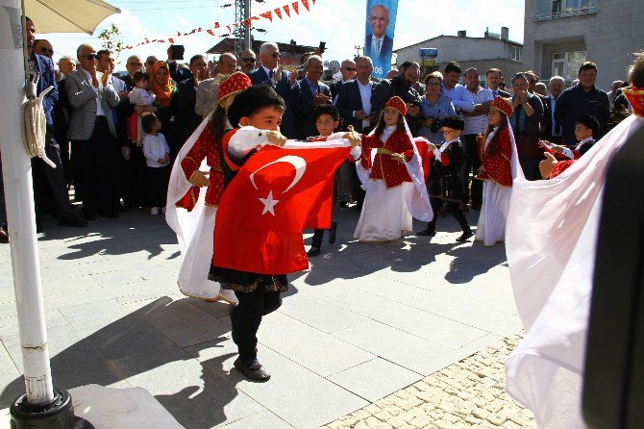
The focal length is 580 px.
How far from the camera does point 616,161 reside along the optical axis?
1083 mm

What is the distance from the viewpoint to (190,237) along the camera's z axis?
15.0 ft

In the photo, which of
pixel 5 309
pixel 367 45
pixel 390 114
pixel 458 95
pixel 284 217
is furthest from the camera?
pixel 367 45

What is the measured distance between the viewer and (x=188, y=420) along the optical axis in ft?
9.34

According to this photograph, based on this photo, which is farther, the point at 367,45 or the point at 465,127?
the point at 367,45

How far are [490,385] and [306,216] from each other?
4.67 ft

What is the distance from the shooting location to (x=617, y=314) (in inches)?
42.8

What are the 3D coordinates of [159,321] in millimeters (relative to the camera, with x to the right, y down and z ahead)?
(-1159, 763, 4145)

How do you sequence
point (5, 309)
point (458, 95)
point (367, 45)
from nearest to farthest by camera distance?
point (5, 309)
point (458, 95)
point (367, 45)

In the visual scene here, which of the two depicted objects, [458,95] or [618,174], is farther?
[458,95]

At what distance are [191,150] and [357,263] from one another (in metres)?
2.33

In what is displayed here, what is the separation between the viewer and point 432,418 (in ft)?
9.61

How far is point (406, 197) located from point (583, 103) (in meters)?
3.40

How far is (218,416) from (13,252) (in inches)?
49.7

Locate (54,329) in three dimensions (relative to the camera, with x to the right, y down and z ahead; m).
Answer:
(-1.80, 0.77, 3.91)

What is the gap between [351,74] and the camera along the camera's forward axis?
10023 mm

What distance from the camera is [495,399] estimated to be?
10.3 feet

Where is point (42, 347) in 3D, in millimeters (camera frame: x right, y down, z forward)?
(-1115, 532, 2326)

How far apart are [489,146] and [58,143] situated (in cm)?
533

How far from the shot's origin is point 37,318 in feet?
7.55

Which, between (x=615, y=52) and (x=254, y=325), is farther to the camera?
(x=615, y=52)

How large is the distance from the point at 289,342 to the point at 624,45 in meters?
28.3

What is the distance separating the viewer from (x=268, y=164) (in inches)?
127
